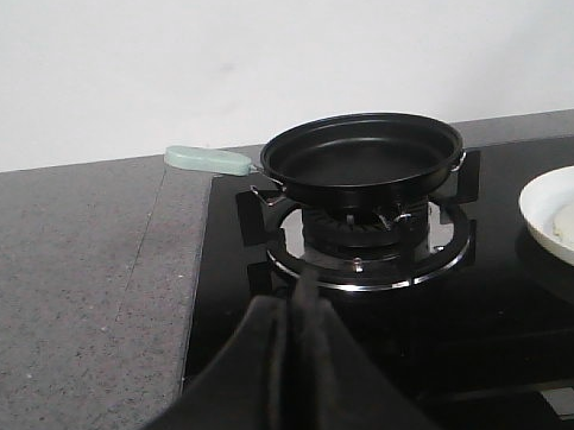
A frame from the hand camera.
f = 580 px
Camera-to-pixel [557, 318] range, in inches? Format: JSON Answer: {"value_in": 15.6}
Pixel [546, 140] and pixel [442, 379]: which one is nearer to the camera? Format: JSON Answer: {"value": "pixel [442, 379]"}
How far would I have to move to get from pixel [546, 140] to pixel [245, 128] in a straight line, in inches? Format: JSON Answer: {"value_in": 14.4}
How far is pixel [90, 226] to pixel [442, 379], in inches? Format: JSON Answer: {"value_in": 15.5}
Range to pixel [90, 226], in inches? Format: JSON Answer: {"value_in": 23.8}
